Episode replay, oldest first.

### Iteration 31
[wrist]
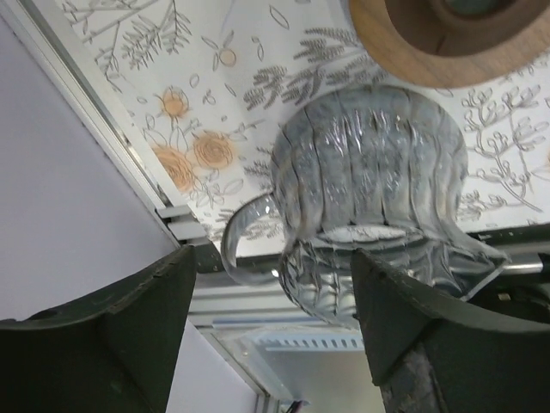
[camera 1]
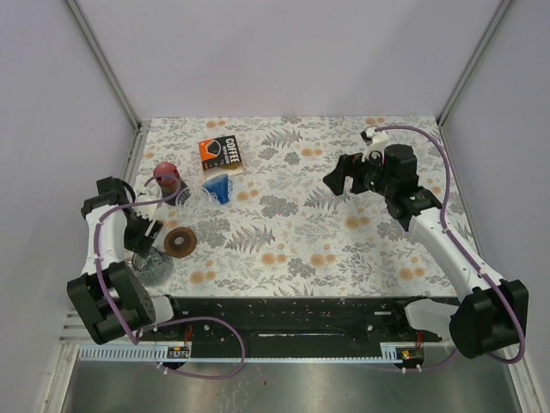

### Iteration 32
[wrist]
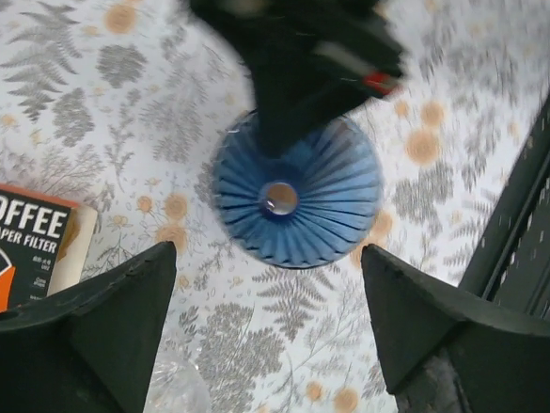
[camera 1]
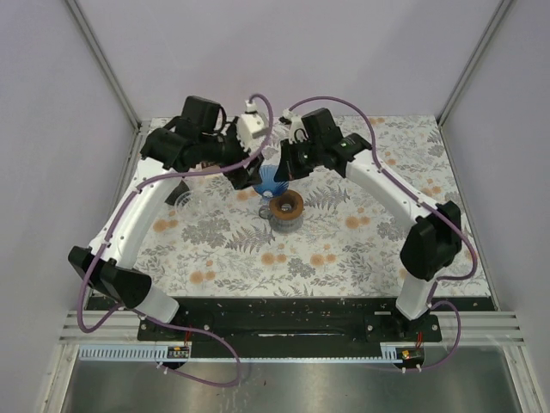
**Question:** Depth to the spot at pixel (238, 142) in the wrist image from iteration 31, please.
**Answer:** 8.6 inches

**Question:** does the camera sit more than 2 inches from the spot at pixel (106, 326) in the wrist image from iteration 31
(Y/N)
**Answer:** Y

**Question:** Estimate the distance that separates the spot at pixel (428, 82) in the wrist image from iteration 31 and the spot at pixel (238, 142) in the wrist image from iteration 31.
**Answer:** 4.5 inches

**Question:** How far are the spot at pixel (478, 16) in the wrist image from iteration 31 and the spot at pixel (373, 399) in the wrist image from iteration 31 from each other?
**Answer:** 17.7 inches

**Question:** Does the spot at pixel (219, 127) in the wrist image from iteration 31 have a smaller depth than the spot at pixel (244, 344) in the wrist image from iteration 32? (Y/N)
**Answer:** Y

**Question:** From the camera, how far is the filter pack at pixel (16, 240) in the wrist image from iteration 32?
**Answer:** 15.3 inches

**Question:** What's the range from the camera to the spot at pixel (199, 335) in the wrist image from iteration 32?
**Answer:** 17.4 inches

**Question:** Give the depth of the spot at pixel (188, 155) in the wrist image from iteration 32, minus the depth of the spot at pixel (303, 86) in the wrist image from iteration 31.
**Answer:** 10.4 inches

